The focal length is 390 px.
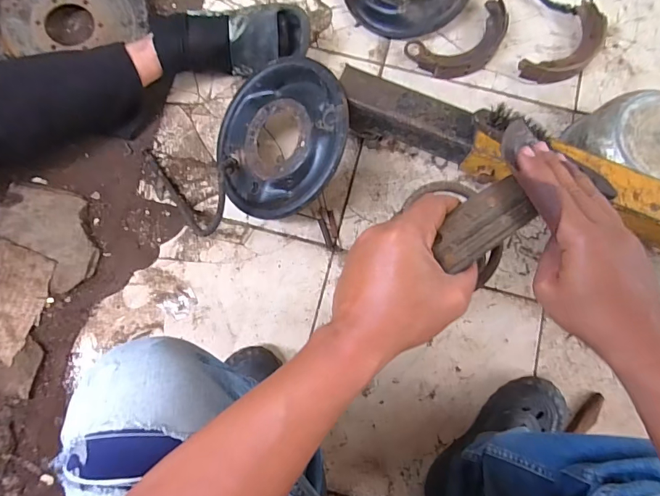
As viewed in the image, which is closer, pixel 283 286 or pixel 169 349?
pixel 169 349

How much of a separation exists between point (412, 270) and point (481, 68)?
0.733 metres

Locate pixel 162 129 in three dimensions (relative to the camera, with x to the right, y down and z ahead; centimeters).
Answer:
(-32.9, -23.2, 79.0)

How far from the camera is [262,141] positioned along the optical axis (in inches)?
30.74

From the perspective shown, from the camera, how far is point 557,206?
0.265 meters

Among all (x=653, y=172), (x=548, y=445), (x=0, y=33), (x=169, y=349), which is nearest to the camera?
(x=169, y=349)

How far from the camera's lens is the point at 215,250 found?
0.736 m

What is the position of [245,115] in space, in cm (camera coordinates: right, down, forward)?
(-15.6, -24.4, 74.1)

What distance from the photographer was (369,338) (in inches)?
9.66

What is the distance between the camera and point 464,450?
56.0 cm

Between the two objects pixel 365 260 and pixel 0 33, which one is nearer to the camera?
pixel 365 260

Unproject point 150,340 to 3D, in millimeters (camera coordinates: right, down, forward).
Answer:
(-142, 74, 312)

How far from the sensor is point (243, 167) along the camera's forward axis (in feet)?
2.339

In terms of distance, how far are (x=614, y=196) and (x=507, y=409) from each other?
1.202 ft

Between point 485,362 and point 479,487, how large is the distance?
0.727 feet

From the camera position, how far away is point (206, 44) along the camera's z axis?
2.360ft

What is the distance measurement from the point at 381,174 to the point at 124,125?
0.505 m

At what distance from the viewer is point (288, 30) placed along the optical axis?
0.734 m

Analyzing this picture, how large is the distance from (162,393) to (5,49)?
0.857m

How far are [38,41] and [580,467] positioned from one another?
110.1 cm

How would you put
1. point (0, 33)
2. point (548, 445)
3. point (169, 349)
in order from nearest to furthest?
point (169, 349) < point (548, 445) < point (0, 33)

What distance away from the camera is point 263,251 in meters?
0.738

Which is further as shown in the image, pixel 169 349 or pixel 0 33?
pixel 0 33
